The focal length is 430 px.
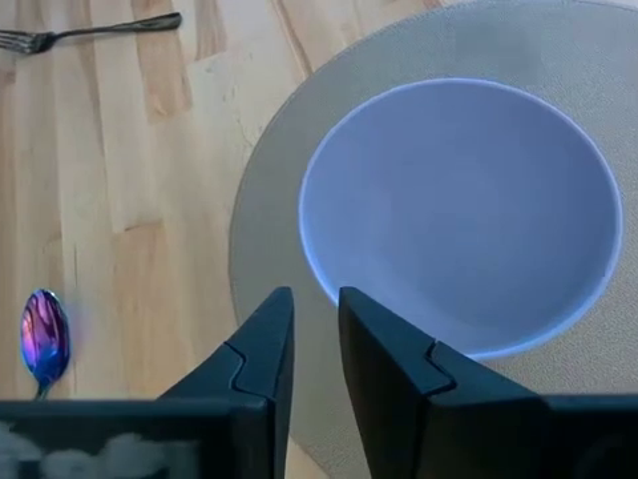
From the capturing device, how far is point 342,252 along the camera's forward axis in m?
0.259

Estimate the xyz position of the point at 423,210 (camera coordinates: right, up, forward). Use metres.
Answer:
(0.066, 0.018, 0.285)

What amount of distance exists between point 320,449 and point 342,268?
0.356 feet

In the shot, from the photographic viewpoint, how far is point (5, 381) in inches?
11.96

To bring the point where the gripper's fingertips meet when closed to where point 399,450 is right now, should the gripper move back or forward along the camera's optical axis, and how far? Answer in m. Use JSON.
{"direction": "back", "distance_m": 0.034}

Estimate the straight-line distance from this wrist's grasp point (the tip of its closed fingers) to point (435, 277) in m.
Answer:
0.176

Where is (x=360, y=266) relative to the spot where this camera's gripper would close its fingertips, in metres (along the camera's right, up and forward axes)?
(0.024, 0.001, 0.162)

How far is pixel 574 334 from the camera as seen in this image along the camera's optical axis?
0.259 metres

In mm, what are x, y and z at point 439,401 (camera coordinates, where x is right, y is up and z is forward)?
(17, -23, 62)

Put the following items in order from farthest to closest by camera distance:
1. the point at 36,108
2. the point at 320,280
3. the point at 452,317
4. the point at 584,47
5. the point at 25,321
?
1. the point at 36,108
2. the point at 584,47
3. the point at 25,321
4. the point at 452,317
5. the point at 320,280

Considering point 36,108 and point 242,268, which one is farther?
point 36,108

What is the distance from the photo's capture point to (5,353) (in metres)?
0.311

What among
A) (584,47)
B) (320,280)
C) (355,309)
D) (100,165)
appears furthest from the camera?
(100,165)

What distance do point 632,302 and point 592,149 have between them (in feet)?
0.336

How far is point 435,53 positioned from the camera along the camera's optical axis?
0.341 m

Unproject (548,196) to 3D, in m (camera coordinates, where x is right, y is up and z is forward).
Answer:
(0.122, 0.023, 0.241)

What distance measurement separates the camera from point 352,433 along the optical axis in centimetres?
25.9

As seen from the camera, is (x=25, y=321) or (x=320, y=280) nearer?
(x=320, y=280)

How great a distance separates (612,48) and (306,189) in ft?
0.833

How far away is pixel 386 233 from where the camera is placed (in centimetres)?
28.3

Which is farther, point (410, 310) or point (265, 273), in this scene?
point (265, 273)

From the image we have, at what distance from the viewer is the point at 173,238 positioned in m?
0.322

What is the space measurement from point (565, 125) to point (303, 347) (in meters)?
0.191

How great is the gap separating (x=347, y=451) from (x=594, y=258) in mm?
166

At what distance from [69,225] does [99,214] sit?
1.08 inches

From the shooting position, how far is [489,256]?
268mm

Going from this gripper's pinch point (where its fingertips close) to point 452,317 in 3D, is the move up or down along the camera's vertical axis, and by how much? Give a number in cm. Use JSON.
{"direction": "down", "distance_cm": 2.7}
